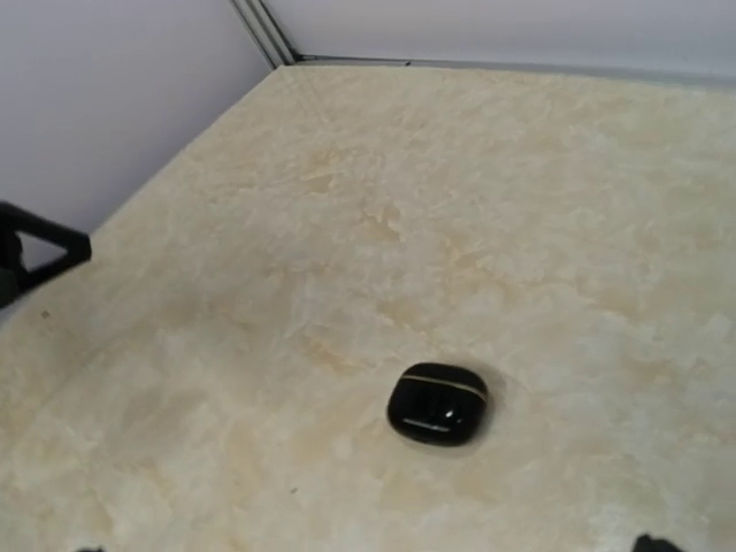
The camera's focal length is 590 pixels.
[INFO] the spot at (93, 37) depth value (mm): 718
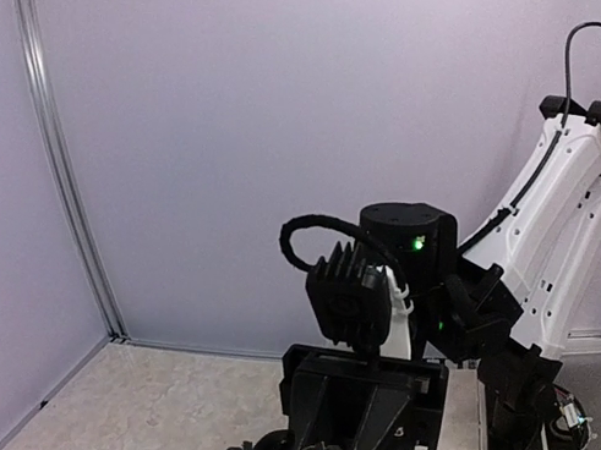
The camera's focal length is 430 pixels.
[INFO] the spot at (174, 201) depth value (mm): 728
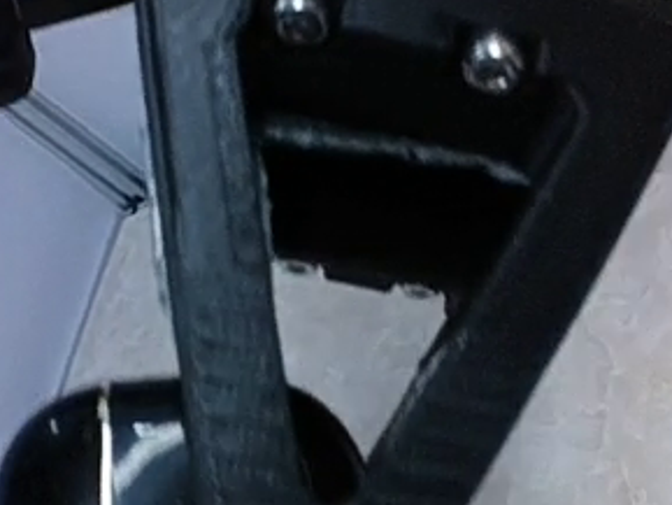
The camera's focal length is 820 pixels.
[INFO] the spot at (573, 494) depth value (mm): 316
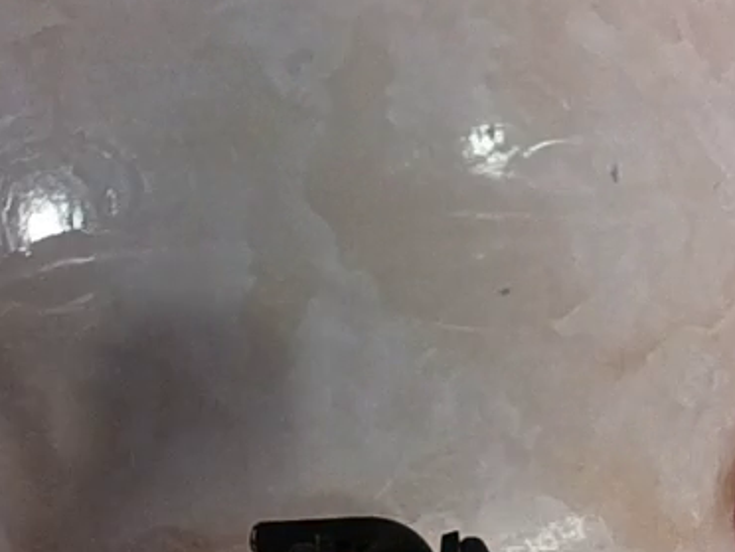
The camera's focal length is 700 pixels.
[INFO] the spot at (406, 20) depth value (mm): 151
